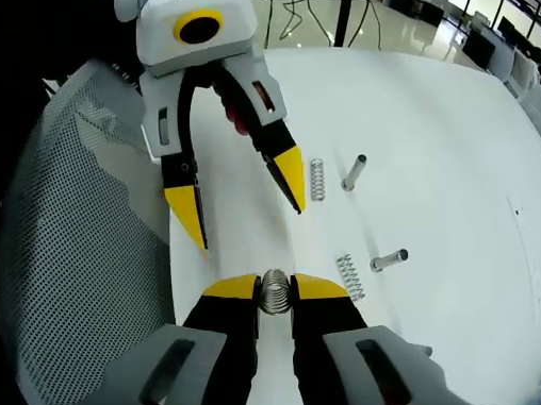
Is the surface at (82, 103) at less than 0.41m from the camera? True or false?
True

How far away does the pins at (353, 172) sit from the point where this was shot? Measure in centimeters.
23.8cm

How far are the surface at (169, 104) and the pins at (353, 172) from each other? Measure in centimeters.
19.5cm

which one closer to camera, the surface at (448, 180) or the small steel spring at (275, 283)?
The small steel spring at (275, 283)

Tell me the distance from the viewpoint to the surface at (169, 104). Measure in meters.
0.127m

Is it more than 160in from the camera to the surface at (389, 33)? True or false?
False

